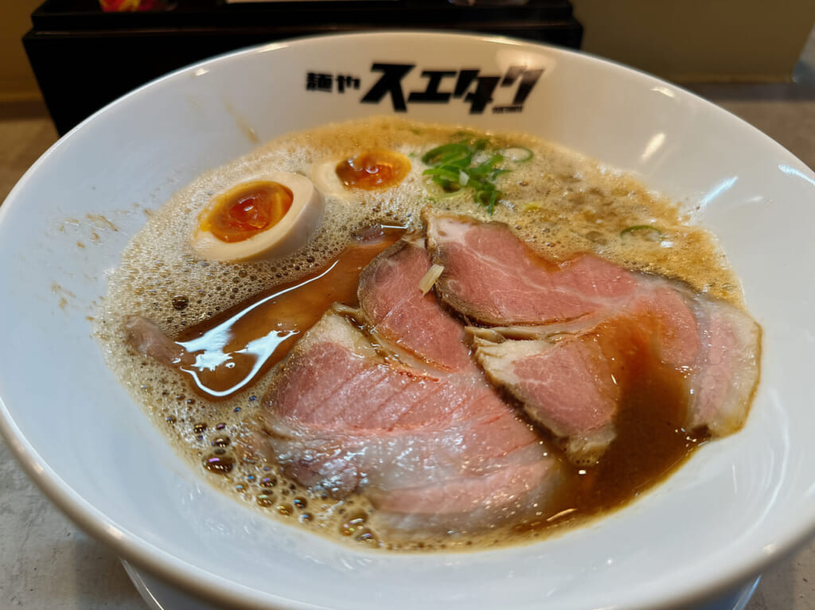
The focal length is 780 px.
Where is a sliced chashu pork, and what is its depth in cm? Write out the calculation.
Location: (590, 334)
Opposite edges: (431, 256), (749, 395)
Size in the image = √((749 - 431)² + (395 - 256)²) = 347 px
Actual size ≈ 9.9 cm
Depth = focal length · actual size / size in the image = 780 · 9.9 / 347 = 22.3 cm
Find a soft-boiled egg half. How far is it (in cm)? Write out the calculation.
Location: (259, 219)
Opposite edges: (191, 243), (321, 196)
Size in the image = √((321 - 191)² + (243 - 196)²) = 138 px
Actual size ≈ 4.7 cm
Depth = focal length · actual size / size in the image = 780 · 4.7 / 138 = 26.6 cm
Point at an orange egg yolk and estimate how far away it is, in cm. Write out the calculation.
Location: (247, 210)
Opposite edges: (202, 230), (291, 192)
Size in the image = √((291 - 202)² + (230 - 192)²) = 97 px
Actual size ≈ 3.3 cm
Depth = focal length · actual size / size in the image = 780 · 3.3 / 97 = 26.5 cm
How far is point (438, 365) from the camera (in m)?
0.217
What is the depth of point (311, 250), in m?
0.262
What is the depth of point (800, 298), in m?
0.218
